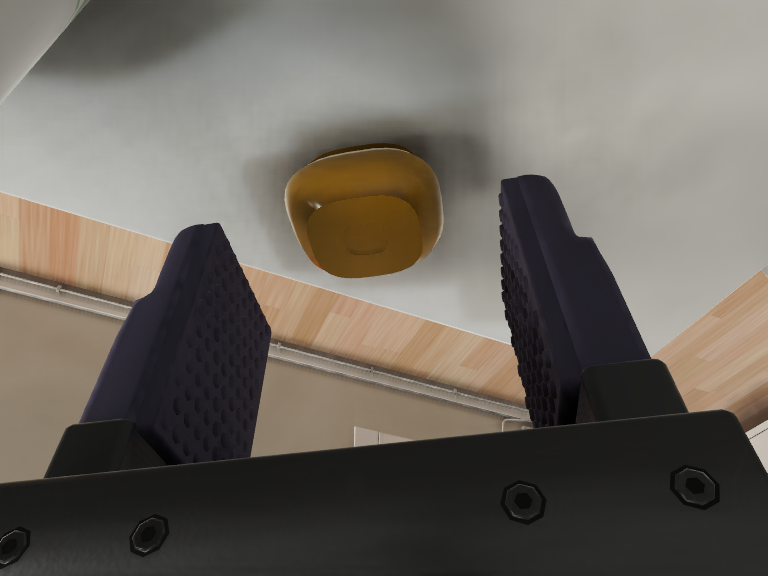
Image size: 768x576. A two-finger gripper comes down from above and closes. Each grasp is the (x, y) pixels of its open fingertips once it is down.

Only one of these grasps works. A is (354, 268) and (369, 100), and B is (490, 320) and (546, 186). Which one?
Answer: A

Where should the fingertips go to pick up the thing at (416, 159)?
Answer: [[253, 197], [477, 187]]

